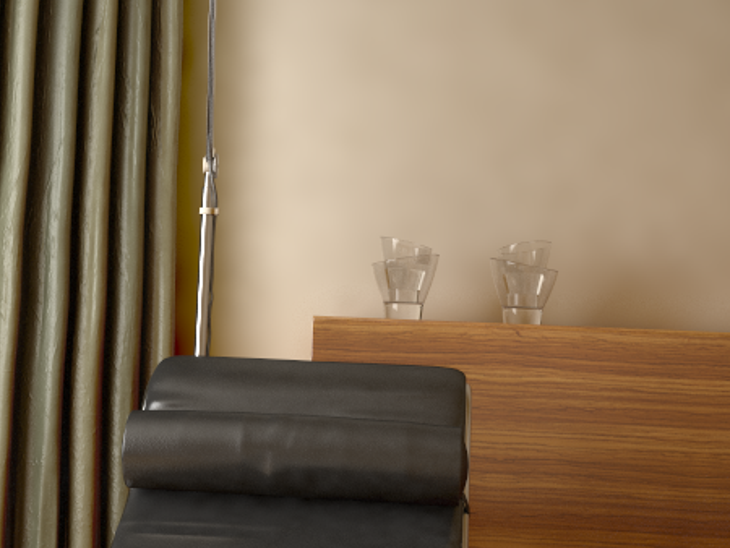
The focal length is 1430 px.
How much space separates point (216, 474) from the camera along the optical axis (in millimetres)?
2342

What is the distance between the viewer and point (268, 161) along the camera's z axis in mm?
3586

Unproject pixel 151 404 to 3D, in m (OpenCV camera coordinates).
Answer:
(-0.38, 0.23, 2.51)

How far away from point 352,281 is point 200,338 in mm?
775

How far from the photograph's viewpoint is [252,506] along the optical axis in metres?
2.39

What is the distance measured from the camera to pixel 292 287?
356 cm

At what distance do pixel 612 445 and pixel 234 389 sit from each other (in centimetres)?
94

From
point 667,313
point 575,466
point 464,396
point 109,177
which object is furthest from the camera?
point 667,313

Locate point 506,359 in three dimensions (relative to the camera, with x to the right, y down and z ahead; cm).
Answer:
(30, 18, 308)

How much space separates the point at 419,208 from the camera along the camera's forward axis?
3.56 meters

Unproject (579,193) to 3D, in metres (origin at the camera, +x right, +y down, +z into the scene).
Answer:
(0.53, -0.20, 3.54)

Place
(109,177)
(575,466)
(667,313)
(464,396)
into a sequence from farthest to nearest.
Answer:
(667,313) > (109,177) > (575,466) > (464,396)

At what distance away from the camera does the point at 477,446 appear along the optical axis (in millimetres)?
3073

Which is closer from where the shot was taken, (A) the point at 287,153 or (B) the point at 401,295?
(B) the point at 401,295

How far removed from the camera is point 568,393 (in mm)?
3069

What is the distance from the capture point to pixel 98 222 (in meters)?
3.22

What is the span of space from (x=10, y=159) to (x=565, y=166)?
134cm

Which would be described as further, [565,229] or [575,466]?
[565,229]

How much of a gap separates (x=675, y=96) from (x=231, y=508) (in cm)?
173

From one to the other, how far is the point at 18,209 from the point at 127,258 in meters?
0.29

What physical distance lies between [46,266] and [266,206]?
0.64 meters

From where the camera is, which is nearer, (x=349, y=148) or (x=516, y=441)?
(x=516, y=441)

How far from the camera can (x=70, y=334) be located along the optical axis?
10.6ft
